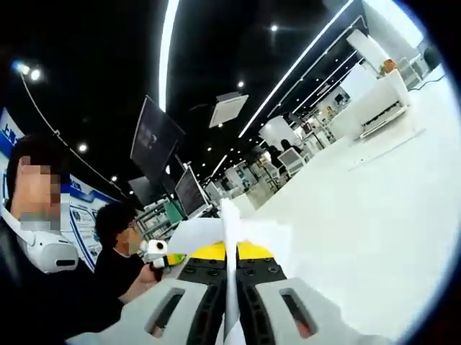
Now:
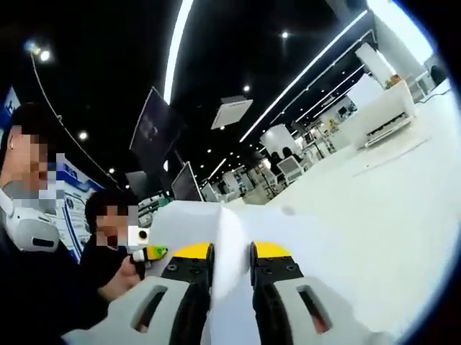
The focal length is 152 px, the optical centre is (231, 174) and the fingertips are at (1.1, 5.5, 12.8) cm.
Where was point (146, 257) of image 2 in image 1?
[166, 263]
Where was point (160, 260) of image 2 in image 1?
[179, 265]
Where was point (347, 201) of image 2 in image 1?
[342, 197]
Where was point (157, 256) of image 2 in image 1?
[177, 262]
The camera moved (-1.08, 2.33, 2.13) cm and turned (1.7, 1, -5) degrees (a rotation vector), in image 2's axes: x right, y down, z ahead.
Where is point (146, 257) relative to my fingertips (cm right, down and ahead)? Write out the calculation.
Same point in image 1: (166, 263)
Lens distortion: too large to triangulate
Estimated depth ≈ 22.5 cm
Right of the camera ≈ -16.1 cm
Down from the camera ≈ 16.0 cm
Offset = (right, down, depth) - fingertips = (-16.1, 16.0, 22.5) - (1.1, 5.5, 12.8) = (-17.2, 10.5, 9.7) cm
If I closed now, would that point be between the fingertips? no
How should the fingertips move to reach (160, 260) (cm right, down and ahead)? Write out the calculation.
Same point in image 1: (179, 265)
Lens distortion: too large to triangulate
Estimated depth ≈ 22.6 cm
Right of the camera ≈ -13.1 cm
Down from the camera ≈ 16.0 cm
Offset = (right, down, depth) - fingertips = (-13.1, 16.0, 22.6) - (1.1, 5.5, 12.8) = (-14.2, 10.5, 9.8) cm
If I closed now, would that point be between the fingertips? no
